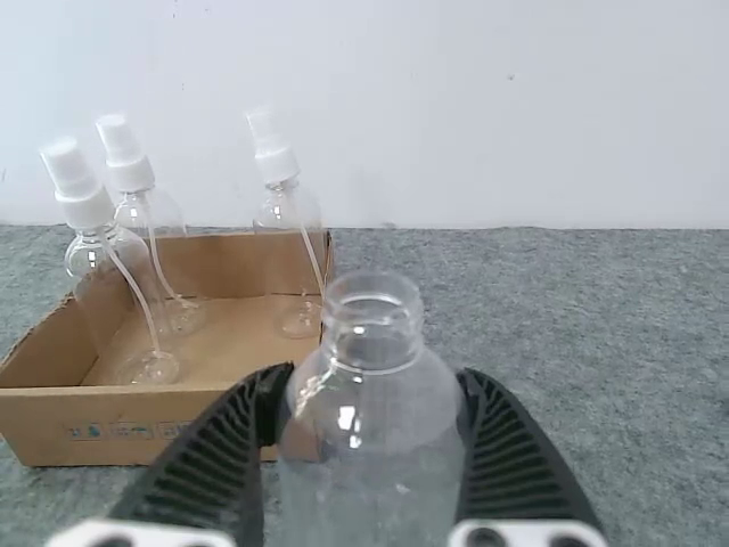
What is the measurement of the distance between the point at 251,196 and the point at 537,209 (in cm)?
26.6

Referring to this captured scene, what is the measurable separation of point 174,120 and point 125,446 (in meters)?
0.303

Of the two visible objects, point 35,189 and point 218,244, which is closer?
point 218,244

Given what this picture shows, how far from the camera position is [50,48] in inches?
16.97

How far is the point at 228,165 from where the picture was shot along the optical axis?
47.3 cm

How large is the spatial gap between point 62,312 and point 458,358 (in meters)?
0.241

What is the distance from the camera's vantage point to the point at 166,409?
24.1 centimetres

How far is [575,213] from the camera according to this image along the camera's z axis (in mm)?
467

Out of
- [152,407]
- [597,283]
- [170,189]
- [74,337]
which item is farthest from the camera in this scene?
[170,189]

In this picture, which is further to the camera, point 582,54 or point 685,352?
point 582,54

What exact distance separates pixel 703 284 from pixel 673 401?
0.456 feet

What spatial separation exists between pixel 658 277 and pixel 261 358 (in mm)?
303

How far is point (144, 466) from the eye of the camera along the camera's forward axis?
0.873 ft

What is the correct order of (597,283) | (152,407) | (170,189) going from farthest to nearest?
1. (170,189)
2. (597,283)
3. (152,407)

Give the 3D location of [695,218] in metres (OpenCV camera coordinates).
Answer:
(0.285, -0.050, 0.459)

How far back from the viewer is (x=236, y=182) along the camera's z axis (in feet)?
1.581

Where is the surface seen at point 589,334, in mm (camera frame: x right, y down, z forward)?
(143, 40, 343)

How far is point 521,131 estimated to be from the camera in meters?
0.435

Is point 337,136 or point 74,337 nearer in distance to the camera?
point 74,337

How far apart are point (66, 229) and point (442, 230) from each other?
1.197ft

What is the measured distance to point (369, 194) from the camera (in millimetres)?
476

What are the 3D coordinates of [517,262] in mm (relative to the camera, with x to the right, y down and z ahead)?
(117, -10, 422)

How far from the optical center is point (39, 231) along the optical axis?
0.502 metres
